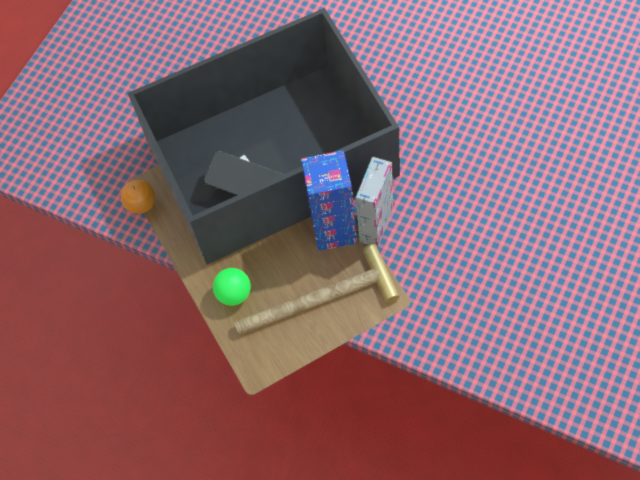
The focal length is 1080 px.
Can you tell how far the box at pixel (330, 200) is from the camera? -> 5.9 ft.
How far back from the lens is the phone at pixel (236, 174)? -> 6.5 ft.
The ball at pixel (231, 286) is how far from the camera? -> 6.2 ft.
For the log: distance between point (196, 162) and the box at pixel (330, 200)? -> 1.2 ft.
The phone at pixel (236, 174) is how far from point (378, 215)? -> 1.0 ft.
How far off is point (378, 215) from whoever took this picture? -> 6.2 ft.
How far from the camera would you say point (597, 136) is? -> 6.7 ft.
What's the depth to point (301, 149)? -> 6.8 ft.
